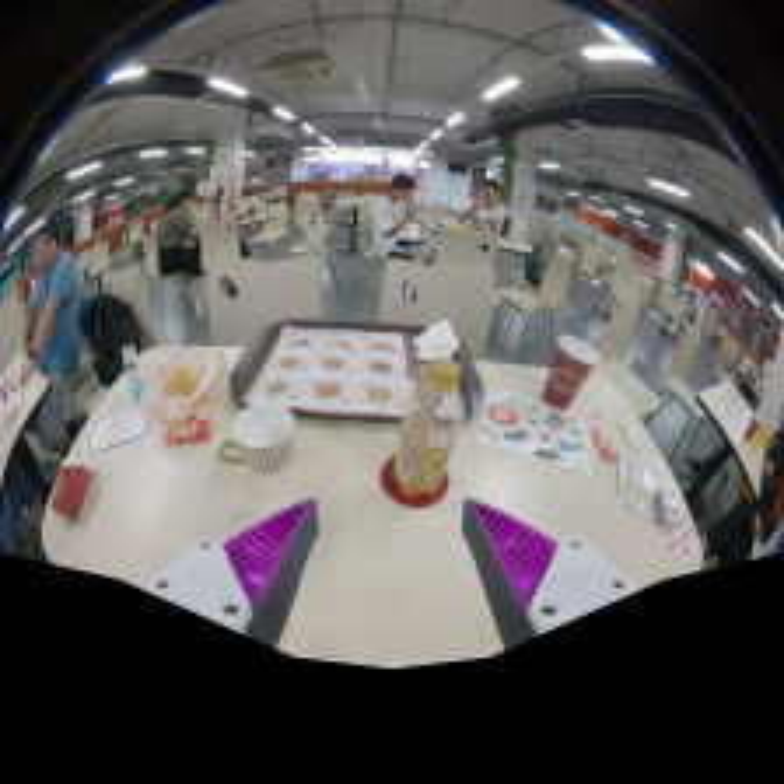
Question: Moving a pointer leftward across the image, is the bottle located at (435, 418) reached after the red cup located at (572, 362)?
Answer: yes

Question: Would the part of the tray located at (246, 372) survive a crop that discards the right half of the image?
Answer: yes

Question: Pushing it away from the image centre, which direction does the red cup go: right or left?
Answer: right

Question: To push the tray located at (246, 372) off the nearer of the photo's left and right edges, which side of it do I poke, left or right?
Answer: right

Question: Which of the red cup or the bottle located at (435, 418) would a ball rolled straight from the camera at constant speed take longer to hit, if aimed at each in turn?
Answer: the red cup

